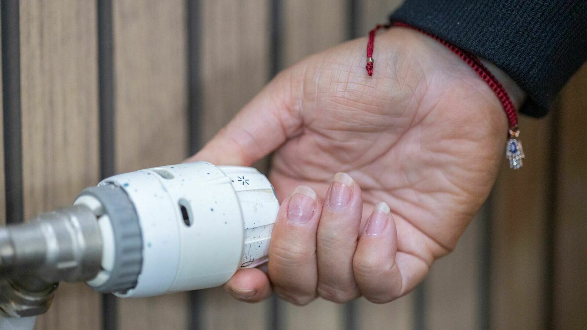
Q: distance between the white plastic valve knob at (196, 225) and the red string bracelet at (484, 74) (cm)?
13.8cm
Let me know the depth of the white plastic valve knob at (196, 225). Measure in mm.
245mm
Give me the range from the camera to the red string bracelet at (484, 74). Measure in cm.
30.8cm
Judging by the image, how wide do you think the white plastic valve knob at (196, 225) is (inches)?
1.6in
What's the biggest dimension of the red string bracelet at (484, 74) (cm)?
8.1cm
